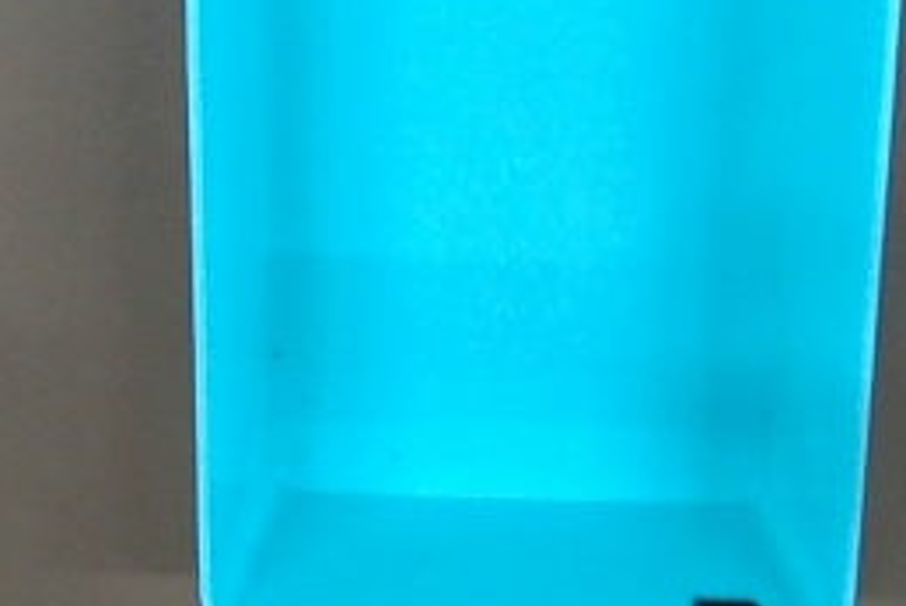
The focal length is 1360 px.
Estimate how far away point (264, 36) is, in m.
0.56
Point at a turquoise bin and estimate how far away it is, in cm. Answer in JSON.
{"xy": [543, 15], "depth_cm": 55.5}
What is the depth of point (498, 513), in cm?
58.2
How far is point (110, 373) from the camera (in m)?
0.60
